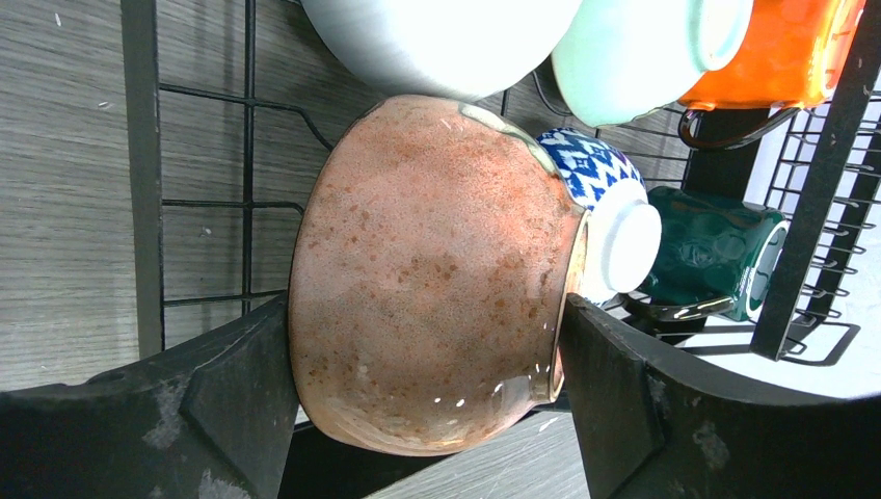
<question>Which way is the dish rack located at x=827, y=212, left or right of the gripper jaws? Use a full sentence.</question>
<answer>To center on the dish rack located at x=827, y=212, the arm must translate right.</answer>
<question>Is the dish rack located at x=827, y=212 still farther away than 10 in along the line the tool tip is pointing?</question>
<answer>no</answer>
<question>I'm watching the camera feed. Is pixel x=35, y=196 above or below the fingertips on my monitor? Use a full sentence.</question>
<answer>Pixel x=35, y=196 appears above the fingertips in the image.</answer>
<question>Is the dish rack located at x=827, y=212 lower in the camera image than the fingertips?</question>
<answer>No.</answer>
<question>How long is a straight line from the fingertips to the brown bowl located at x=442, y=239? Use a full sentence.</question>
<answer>The gap between the jaw tips and the brown bowl located at x=442, y=239 is about 3.8 cm.</answer>
